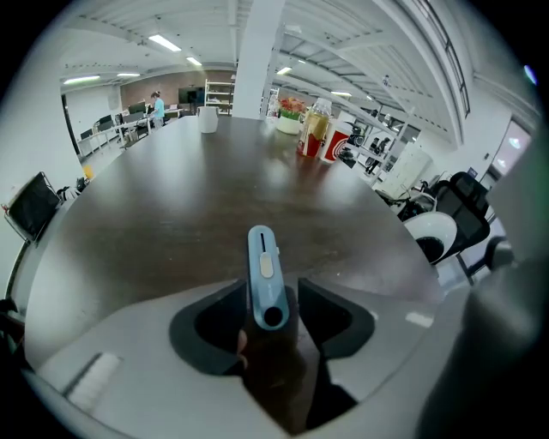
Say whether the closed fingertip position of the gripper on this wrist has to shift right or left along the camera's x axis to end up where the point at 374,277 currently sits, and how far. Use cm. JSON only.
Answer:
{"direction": "right", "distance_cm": 13.3}

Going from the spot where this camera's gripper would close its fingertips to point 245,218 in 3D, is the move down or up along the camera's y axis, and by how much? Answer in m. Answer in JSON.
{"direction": "up", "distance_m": 0.055}

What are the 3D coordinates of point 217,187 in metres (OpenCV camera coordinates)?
(-0.089, -0.051, 0.196)

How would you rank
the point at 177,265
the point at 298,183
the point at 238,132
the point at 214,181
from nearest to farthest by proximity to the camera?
the point at 177,265 → the point at 214,181 → the point at 298,183 → the point at 238,132

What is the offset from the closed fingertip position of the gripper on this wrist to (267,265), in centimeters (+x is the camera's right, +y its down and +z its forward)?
(-1.3, -1.2, 0.2)

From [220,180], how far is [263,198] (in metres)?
0.085

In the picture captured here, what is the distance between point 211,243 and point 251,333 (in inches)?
3.74

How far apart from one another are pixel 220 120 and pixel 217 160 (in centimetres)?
54.7

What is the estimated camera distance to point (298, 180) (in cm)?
26.5

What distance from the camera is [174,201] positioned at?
0.516 feet

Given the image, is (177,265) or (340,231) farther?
(340,231)

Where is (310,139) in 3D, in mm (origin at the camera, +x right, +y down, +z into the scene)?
(113, -243, 348)

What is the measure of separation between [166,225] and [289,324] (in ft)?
0.560

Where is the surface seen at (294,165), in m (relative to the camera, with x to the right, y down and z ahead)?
(0.056, -0.137, 0.315)

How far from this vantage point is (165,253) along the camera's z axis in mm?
111

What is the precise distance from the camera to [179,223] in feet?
0.453

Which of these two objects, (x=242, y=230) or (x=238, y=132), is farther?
(x=238, y=132)

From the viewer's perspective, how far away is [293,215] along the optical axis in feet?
0.621

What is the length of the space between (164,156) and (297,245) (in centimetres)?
34.7

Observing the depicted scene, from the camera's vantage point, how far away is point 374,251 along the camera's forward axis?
0.176 metres

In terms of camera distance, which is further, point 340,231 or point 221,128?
point 221,128

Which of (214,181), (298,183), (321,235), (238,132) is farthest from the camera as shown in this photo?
(238,132)

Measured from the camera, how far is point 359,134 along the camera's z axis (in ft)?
3.812

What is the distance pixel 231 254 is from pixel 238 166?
193 mm

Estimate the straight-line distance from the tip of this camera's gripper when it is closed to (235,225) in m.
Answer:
0.083

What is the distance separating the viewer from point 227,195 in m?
0.188

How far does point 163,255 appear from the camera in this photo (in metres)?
0.108
